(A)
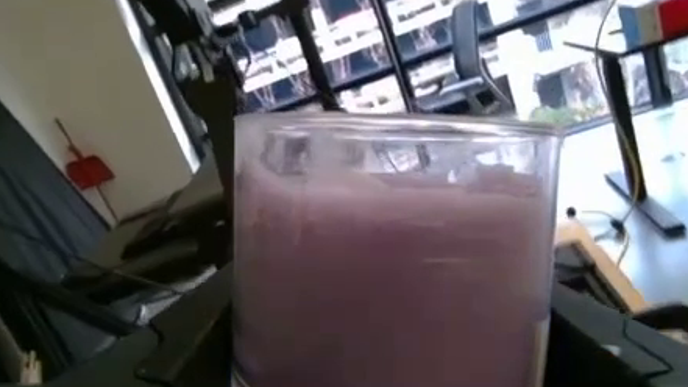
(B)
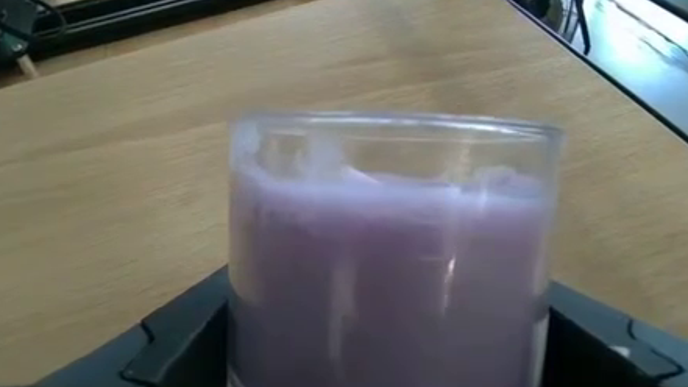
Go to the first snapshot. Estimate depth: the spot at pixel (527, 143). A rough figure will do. The image puts the spot at pixel (527, 143) at a depth of 68mm.
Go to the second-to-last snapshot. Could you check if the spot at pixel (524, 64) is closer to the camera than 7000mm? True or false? true
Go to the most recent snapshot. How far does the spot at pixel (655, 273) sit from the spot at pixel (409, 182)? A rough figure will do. The vector from the spot at pixel (409, 182) to the spot at pixel (655, 273) has a length of 75mm.
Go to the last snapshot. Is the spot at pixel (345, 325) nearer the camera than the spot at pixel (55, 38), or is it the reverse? Comparing how far the spot at pixel (345, 325) and the spot at pixel (55, 38) are from the camera, the nearer is the spot at pixel (345, 325).
